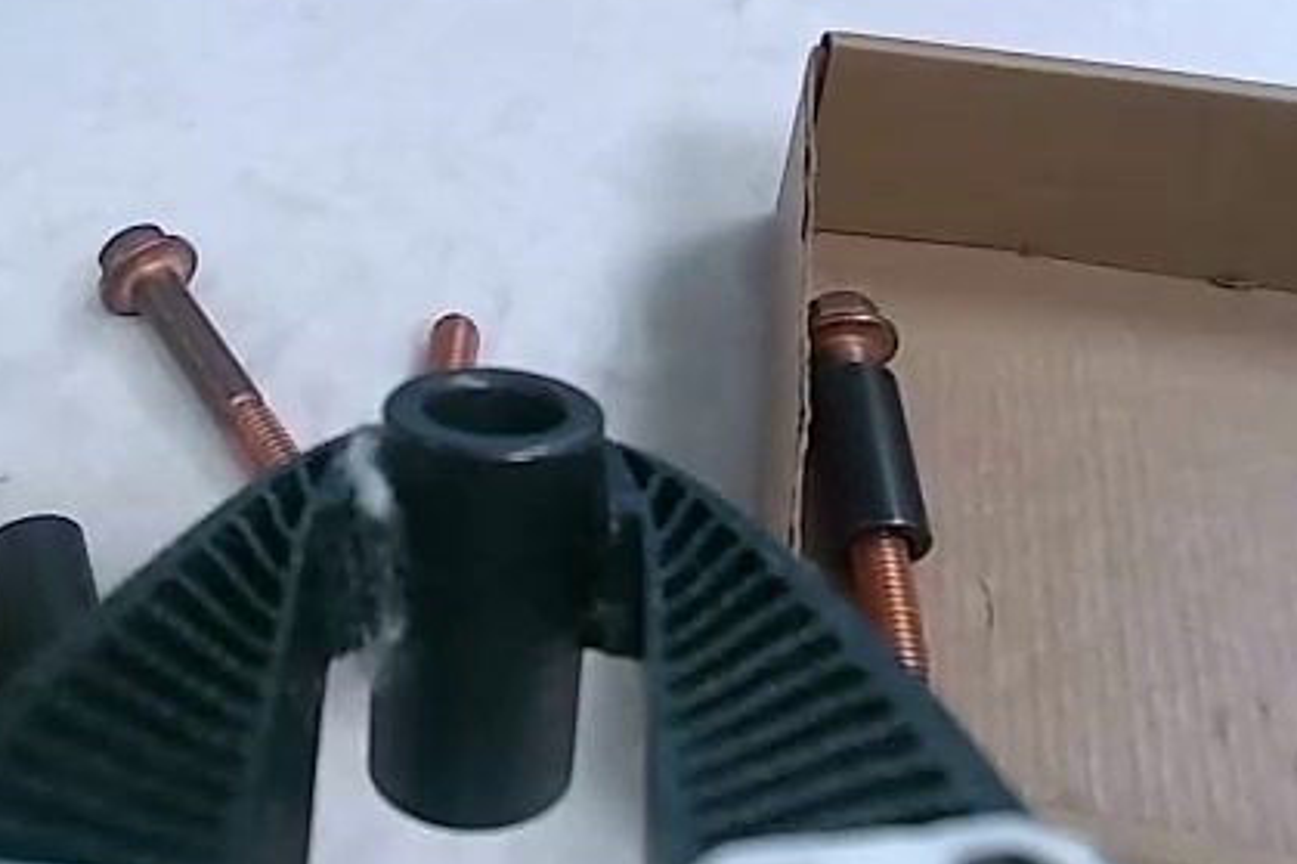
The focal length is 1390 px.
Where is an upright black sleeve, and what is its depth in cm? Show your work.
Position in the image: (478, 624)
Endpoints: (489, 829), (507, 371)
Size in the image = √((507 − 489)² + (829 − 371)²) = 458 px
True size ≈ 4.1 cm
Depth = focal length × true size ÷ size in the image = 1390 × 4.1 ÷ 458 = 12.4 cm
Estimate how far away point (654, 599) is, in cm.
10.7
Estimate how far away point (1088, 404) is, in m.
0.275
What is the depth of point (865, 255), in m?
0.297
